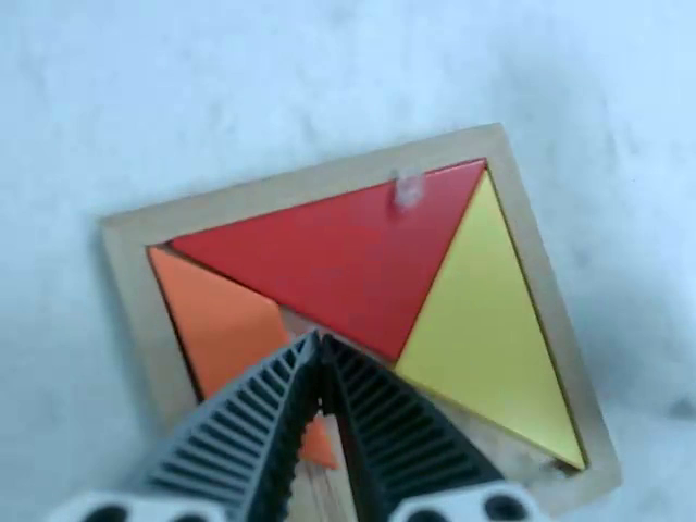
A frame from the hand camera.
Question: For the log: distance between the point at (70, 290) and the square wooden tray at (305, 182)? I need it in cm. Number only.
Answer: 6.6

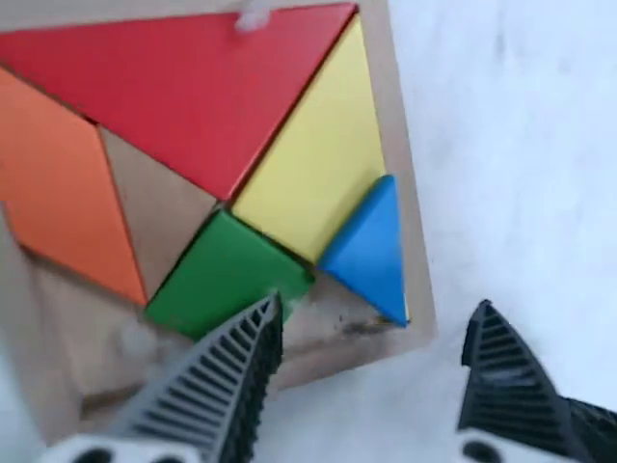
Question: For the log: distance between the point at (166, 310) and the orange parallelogram at (57, 183)? I need it in cm. Number only.
Answer: 4.3

